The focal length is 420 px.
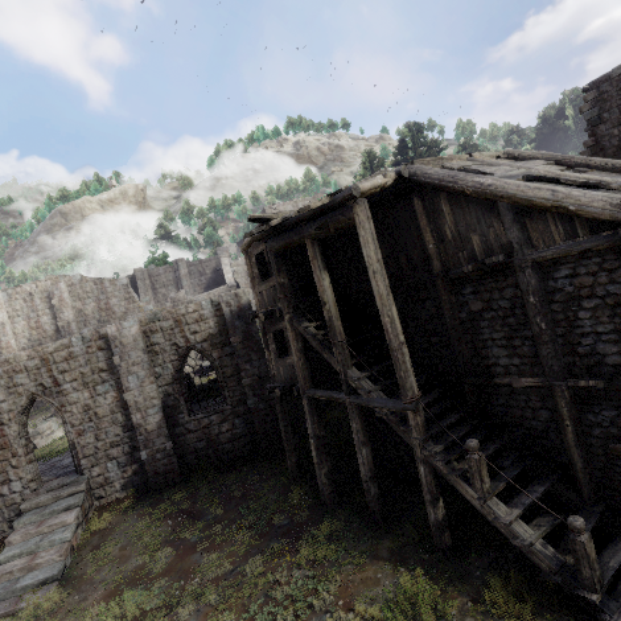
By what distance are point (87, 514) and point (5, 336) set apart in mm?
25094

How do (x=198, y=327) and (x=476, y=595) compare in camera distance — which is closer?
(x=476, y=595)

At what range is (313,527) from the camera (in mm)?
13310

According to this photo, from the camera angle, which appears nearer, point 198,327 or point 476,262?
point 476,262

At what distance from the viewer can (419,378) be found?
1235 cm

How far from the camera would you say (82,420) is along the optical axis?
1900cm

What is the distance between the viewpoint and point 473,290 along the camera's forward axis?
1082cm

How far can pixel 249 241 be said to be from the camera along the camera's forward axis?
15368mm

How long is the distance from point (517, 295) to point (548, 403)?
102 inches

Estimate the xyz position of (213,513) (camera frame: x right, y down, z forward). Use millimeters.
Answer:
(-3677, 7626, 16729)

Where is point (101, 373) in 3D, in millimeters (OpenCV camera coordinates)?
(-9230, 2690, 19080)

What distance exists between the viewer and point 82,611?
13.6m

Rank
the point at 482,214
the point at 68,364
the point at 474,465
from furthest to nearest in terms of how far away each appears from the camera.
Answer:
the point at 68,364
the point at 482,214
the point at 474,465

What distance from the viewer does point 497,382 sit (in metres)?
10.8

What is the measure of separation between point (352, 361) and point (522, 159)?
849 cm

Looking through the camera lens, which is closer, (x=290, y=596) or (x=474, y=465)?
(x=474, y=465)

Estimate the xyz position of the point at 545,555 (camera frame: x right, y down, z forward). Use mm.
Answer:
(4560, 4721, 8488)

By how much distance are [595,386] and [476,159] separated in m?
7.15

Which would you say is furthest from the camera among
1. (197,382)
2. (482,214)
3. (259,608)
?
(197,382)

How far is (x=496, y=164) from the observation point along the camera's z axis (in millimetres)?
11896

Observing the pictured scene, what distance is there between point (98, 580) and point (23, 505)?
5.76m

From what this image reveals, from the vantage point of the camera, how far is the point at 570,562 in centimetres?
850

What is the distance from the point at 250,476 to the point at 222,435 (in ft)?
8.16
